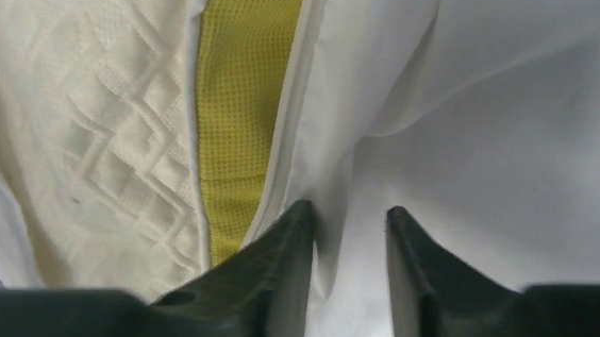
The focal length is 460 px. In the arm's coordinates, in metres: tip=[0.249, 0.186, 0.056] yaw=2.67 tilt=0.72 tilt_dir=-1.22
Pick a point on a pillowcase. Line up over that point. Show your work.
Pillowcase: pixel (571, 57)
Spot straight below the gripper: (347, 215)
Gap right in the image ≈ 0.054 m
Gap up in the image ≈ 0.052 m
Image right, in the arm's axes = (cos(yaw), sin(yaw)) = (cos(2.67), sin(2.67)) = (-0.891, 0.454)
Image up, in the arm's axes = (-sin(yaw), cos(yaw)) = (-0.454, -0.891)
Move = gap right × image right + gap up × image up = 0.054 × (-0.891, 0.454) + 0.052 × (-0.454, -0.891) = (-0.072, -0.022) m
Goal = tip + move = (0.249, 0.186) + (-0.072, -0.022) = (0.177, 0.164) m
Length of the move = √((-0.072)² + (-0.022)²) = 0.075 m
Lined up to begin with (within 0.02 m)? 0.075 ≥ 0.02, so no
